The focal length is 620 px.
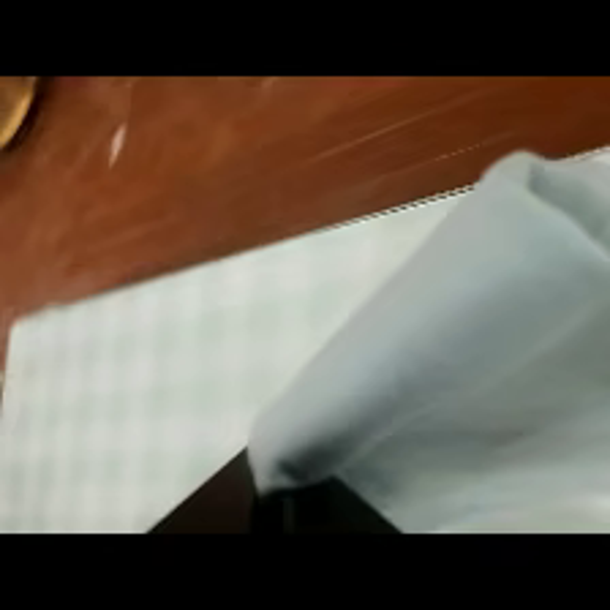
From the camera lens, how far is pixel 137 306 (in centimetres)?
84.5

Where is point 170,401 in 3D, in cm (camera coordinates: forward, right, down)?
(76.4, -11.6, 7.7)

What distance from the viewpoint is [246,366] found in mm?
696

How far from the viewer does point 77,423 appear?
0.877 metres

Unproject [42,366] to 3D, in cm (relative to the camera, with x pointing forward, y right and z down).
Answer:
(96.4, -34.4, 4.2)

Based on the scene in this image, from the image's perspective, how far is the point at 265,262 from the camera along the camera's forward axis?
71.0cm

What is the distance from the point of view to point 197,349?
2.468ft

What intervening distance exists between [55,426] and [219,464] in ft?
1.096

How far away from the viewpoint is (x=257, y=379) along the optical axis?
681mm

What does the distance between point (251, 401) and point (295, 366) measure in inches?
2.65

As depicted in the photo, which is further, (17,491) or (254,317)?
(17,491)

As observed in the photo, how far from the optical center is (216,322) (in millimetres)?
741

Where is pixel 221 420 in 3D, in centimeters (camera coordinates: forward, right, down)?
(70.2, -4.8, 9.2)

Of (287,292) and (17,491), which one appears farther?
(17,491)

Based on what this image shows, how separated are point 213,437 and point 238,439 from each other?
0.123 ft

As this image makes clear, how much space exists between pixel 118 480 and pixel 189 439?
0.440 feet

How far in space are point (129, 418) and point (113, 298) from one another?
0.183m

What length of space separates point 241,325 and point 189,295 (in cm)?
10.3

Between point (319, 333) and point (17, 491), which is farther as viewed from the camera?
point (17, 491)

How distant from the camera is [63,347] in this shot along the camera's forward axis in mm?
938

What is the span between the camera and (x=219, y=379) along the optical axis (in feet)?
2.357
